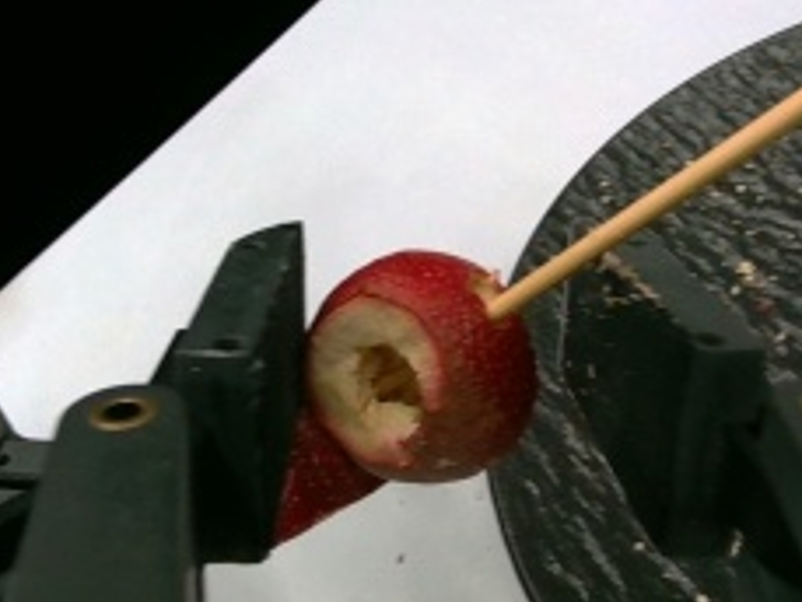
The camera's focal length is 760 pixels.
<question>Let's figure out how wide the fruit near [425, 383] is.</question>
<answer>1.1 inches</answer>
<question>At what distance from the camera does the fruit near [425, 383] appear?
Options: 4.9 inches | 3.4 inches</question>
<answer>3.4 inches</answer>
